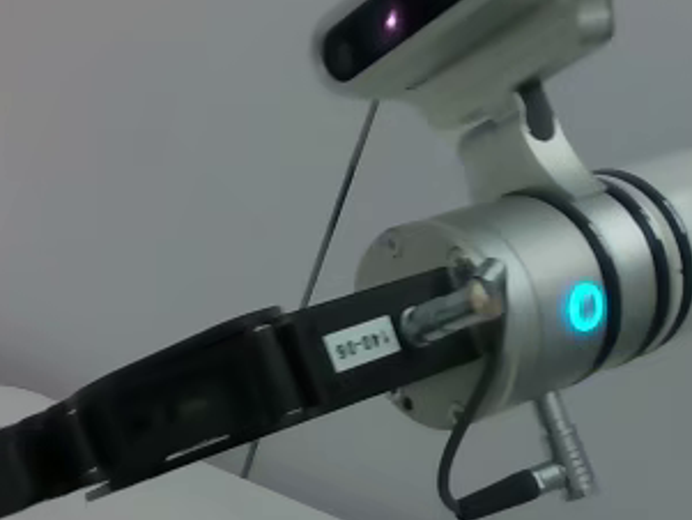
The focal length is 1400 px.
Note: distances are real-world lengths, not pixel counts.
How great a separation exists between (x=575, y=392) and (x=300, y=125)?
0.223m

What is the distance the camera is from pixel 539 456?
2.650ft

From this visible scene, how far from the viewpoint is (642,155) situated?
78.2 cm

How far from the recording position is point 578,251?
415mm

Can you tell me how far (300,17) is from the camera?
2.685 ft

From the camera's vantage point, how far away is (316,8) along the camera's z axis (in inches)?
32.09

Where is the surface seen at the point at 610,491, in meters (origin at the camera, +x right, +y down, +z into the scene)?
(0.153, 0.134, 0.803)

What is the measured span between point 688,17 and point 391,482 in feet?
1.025

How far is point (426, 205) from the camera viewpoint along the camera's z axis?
0.814 meters

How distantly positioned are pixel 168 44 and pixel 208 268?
0.133 metres

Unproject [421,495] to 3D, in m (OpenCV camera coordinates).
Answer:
(0.045, 0.141, 0.828)

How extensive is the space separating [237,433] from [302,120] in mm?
478

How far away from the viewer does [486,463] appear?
2.679ft

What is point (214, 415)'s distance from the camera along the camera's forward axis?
1.190ft

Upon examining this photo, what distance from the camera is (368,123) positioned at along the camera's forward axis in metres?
0.816

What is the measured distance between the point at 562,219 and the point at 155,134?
1.516 ft

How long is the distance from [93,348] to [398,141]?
228 millimetres

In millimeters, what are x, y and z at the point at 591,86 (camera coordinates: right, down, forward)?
(136, -96, 786)
